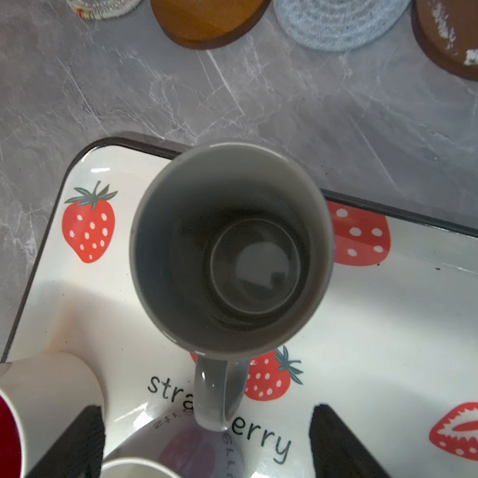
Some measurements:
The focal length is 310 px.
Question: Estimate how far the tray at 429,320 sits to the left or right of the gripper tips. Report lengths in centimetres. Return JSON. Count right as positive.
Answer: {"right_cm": 14.0}

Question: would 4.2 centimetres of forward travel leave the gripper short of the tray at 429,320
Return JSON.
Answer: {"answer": true}

